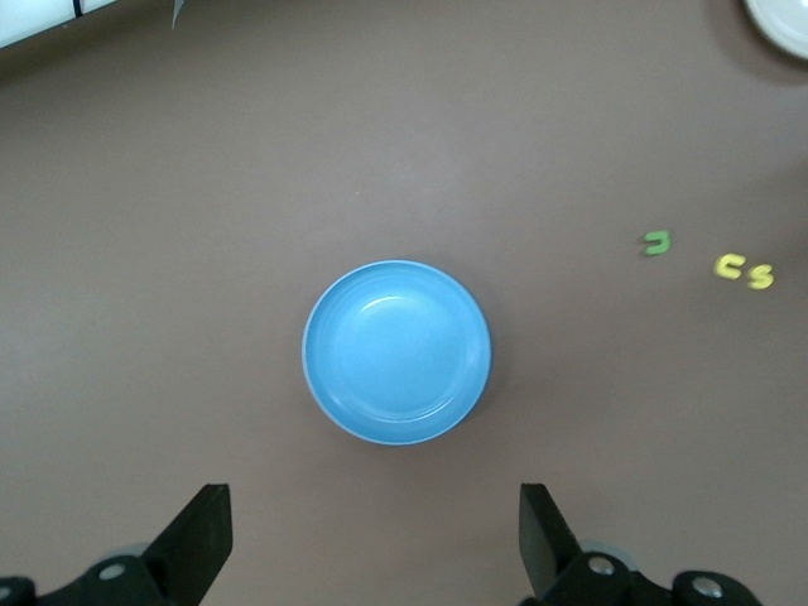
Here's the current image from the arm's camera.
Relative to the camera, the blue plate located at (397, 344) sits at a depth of 53.3cm.
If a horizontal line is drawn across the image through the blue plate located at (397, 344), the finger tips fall below it.
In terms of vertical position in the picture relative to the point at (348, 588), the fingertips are further up.
